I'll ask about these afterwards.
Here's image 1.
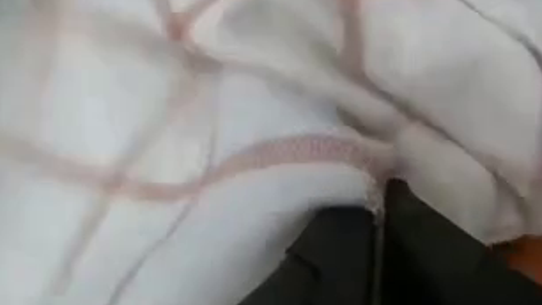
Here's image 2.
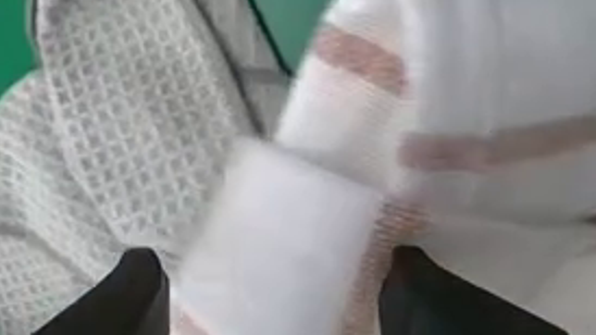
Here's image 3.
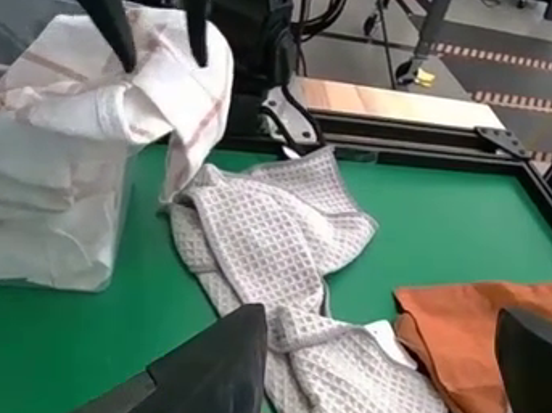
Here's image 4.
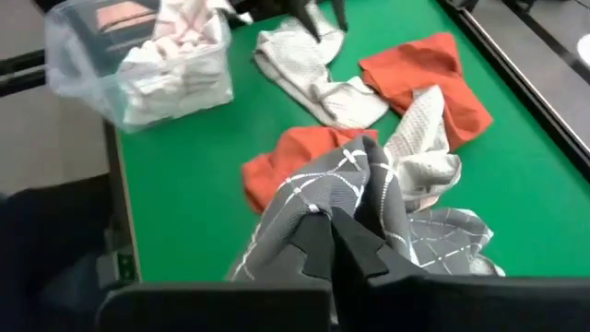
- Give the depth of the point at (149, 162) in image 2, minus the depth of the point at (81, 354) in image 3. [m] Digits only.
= -0.093
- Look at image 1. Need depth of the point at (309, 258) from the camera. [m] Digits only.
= 0.074
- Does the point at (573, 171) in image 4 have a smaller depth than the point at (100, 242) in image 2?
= No.
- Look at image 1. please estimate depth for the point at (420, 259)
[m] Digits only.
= 0.073
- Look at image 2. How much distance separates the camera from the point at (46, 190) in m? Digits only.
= 0.287
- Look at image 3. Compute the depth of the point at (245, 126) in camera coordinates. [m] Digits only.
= 0.547
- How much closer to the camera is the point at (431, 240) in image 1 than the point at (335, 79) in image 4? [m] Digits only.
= 0.500
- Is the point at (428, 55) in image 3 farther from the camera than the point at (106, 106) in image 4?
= Yes.
